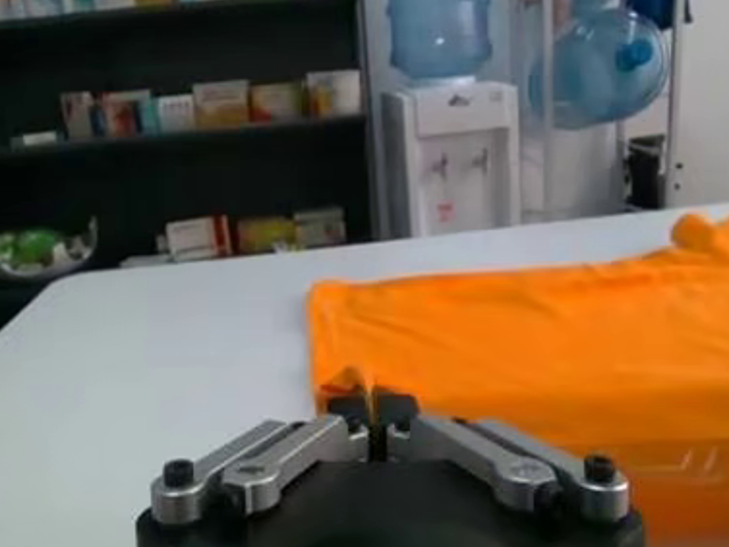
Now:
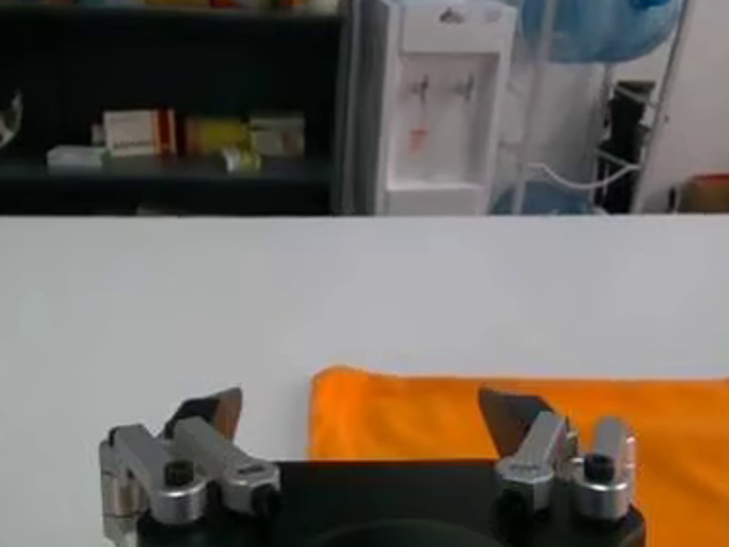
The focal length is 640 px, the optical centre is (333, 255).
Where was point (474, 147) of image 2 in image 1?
[499, 213]
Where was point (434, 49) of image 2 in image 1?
[447, 130]
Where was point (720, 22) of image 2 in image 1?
[718, 74]
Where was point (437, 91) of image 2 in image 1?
[456, 167]
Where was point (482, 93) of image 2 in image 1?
[497, 163]
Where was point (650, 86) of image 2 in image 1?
[660, 138]
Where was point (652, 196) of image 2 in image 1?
hidden
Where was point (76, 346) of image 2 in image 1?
[159, 334]
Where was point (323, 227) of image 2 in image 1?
[342, 252]
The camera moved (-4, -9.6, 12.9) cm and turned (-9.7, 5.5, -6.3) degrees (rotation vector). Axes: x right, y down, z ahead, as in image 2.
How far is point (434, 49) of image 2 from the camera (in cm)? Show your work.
Same point in image 1: (447, 130)
Lens distortion: small
Without the rotation = (447, 130) rotated by (9.7, -5.5, 6.3) degrees = (408, 26)
Disparity in x = 408 − 434 = -26 px
Pixels from centre = 408 − 333 = 75 px
Depth = (focal length × move right − pixels from centre × move ahead) ÷ disparity = (640 × (-4) − 75 × 12.9) ÷ (-26) = (-2560 − 967.5) ÷ (-26) = -3527.5 ÷ (-26) = 135.7 cm
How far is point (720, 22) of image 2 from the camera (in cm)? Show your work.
Same point in image 1: (718, 74)
Lens distortion: small
Without the rotation = (718, 74) rotated by (9.7, -5.5, 6.3) degrees = (681, 5)
Disparity in x = 681 − 720 = -39 px
Pixels from centre = 681 − 333 = 348 px
Depth = (focal length × move right − pixels from centre × move ahead) ÷ disparity = (640 × (-4) − 348 × 12.9) ÷ (-39) = (-2560 − 4489.2) ÷ (-39) = -7049.2 ÷ (-39) = 180.7 cm
